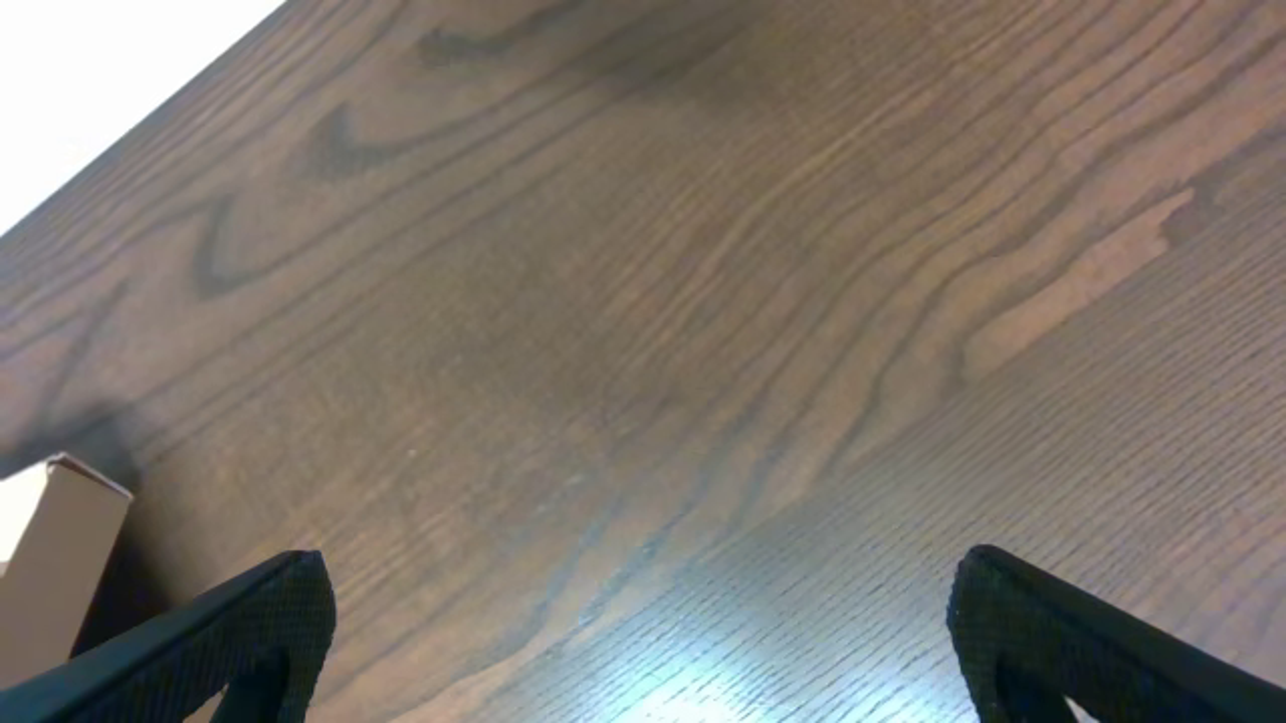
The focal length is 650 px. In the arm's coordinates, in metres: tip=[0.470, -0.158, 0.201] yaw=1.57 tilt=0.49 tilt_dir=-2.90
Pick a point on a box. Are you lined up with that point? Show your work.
Box: at (65, 505)
Going straight down, the gripper lands at: (696, 456)
Offset right in the image ≈ -0.294 m
Offset up in the image ≈ -0.026 m
Image right, in the arm's axes = (cos(yaw), sin(yaw)) = (cos(1.57), sin(1.57)) = (0.001, 1.000)
Image up, in the arm's axes = (-sin(yaw), cos(yaw)) = (-1.000, 0.001)
Move = offset right * image right + offset up * image up = -0.294 * (0.001, 1.000) + (-0.026) * (-1.000, 0.001) = (0.026, -0.294) m
New position = tip + move = (0.470, -0.158) + (0.026, -0.294) = (0.496, -0.452) m
Distance to move = sqrt(0.026^2 + (-0.294)^2) = 0.295 m
Lined up (within 0.02 m)? 0.295 >= 0.02, so no
